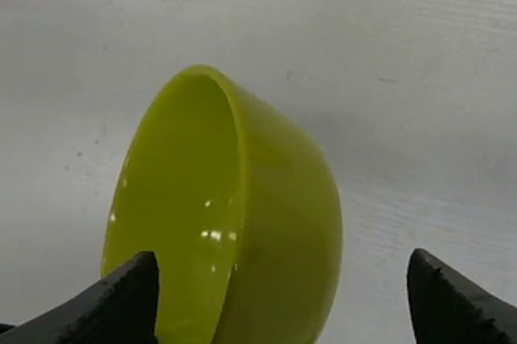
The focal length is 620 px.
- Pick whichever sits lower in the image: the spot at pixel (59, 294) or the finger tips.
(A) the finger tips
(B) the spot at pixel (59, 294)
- (B)
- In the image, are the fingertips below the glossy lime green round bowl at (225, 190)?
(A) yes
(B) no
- (A)
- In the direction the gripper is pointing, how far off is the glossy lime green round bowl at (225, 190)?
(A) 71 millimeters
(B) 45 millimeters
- (A)
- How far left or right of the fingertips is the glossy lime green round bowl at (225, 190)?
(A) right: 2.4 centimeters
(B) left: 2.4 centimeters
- (B)
